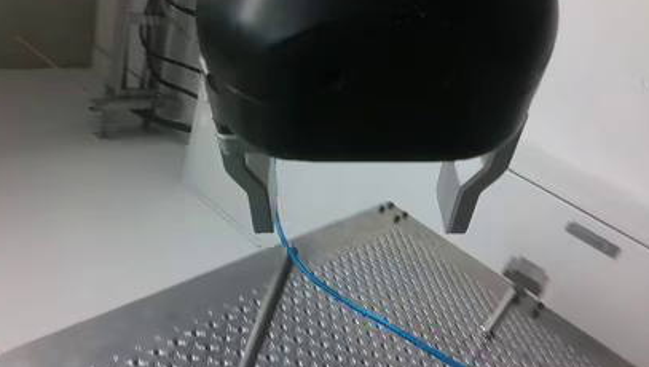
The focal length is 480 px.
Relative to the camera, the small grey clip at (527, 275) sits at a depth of 52.0 centimeters.
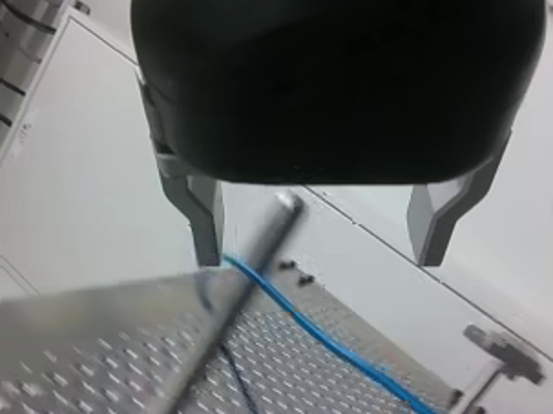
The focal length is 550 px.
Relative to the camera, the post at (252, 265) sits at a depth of 20.3 centimeters.
